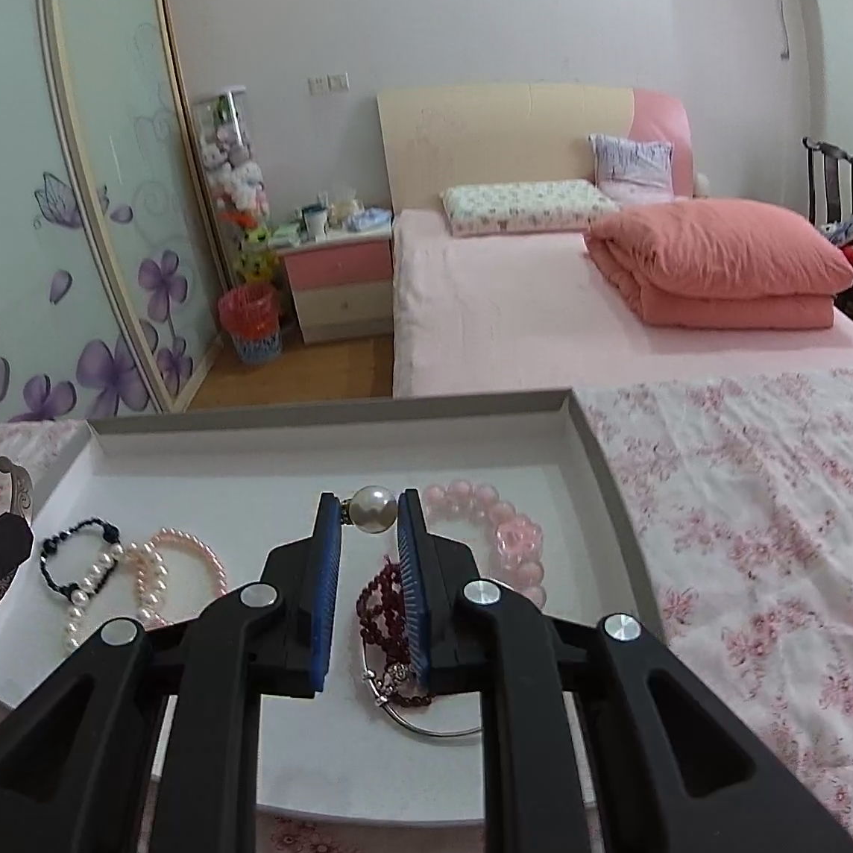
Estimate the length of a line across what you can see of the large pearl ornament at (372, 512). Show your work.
True size: about 1.4 cm
Opposite edges: (372, 486), (372, 533)
Apparent size = 533 - 486 = 47 px
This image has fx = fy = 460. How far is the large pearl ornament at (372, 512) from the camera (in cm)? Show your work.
Depth = focal length * true size / apparent size = 460 * 1.4 / 47 = 13.7 cm
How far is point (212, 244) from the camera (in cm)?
206.0
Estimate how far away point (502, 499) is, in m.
0.224
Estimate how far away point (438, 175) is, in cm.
183.5
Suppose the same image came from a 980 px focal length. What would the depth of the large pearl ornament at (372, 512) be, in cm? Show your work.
Depth = focal length * true size / apparent size = 980 * 1.4 / 47 = 29.2 cm
